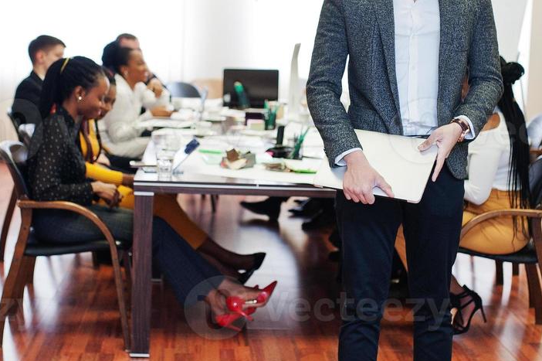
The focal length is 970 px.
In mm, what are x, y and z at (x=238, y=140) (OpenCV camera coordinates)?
(-170, -208, 5000)

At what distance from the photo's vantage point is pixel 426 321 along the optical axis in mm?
2795

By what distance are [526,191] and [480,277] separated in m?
1.38

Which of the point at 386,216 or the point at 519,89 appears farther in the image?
the point at 519,89

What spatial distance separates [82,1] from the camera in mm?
8866

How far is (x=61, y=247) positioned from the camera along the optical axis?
3934 mm

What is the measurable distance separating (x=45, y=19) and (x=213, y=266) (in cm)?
518

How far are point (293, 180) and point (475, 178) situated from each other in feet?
2.52

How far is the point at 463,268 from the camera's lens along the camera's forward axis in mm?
5551

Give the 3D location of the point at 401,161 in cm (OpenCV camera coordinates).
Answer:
(34, -5, 255)

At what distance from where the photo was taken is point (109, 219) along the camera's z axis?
4087mm

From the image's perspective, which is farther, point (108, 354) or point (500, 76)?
point (108, 354)

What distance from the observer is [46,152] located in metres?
3.95

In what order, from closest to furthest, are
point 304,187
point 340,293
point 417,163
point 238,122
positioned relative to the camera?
point 417,163 < point 304,187 < point 340,293 < point 238,122

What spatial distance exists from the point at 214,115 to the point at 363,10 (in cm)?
346

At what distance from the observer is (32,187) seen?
12.9 feet

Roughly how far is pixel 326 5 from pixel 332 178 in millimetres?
511

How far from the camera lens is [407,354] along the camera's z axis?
4.06m

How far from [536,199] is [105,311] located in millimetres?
2023

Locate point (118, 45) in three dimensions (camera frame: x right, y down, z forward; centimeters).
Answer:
(-93, -82, 587)

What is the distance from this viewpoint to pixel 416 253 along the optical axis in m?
2.75

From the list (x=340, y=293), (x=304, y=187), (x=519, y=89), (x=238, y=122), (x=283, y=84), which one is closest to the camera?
(x=304, y=187)

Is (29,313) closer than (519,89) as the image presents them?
Yes
